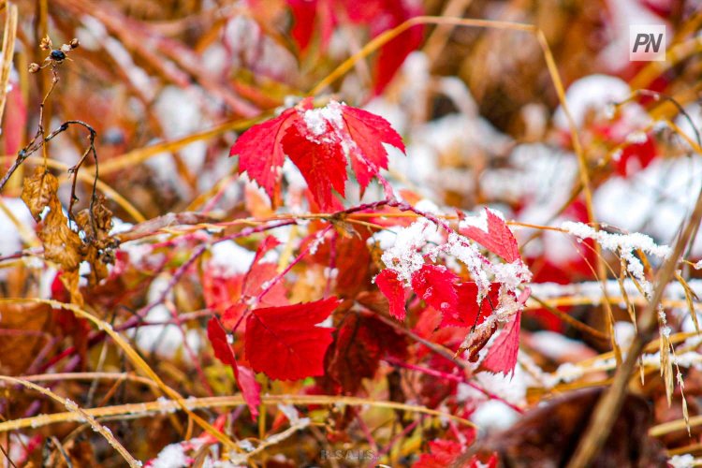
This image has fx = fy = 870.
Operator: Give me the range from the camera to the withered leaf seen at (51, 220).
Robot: 43 cm
